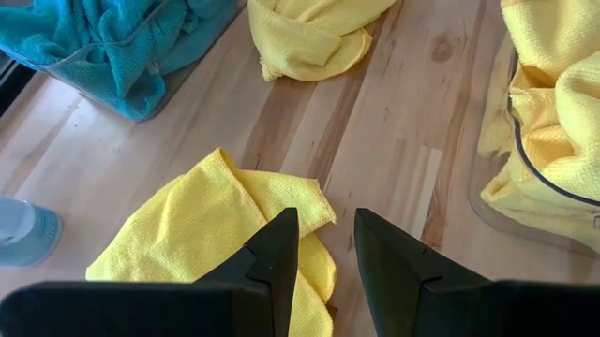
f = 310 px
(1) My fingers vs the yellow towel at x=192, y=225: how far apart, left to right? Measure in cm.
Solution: Roughly 9.7 cm left for the yellow towel at x=192, y=225.
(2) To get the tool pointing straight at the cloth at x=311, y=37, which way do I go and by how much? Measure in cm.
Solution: Jog 0.2 cm left and 7.8 cm up.
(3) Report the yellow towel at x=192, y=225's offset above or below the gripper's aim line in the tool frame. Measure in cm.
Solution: The gripper's vertical error to the yellow towel at x=192, y=225, expressed in its own frame, is 6.5 cm down.
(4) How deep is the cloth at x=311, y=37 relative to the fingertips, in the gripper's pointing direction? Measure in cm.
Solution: Approx. 22.6 cm.
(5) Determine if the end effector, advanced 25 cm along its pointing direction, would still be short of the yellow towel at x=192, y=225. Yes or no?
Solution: no
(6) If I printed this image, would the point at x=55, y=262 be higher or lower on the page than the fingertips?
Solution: In the image, the point at x=55, y=262 appears lower than the fingertips.
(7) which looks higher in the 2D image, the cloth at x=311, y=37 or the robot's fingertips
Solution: In the 2D image, the cloth at x=311, y=37 appears higher than the robot's fingertips.
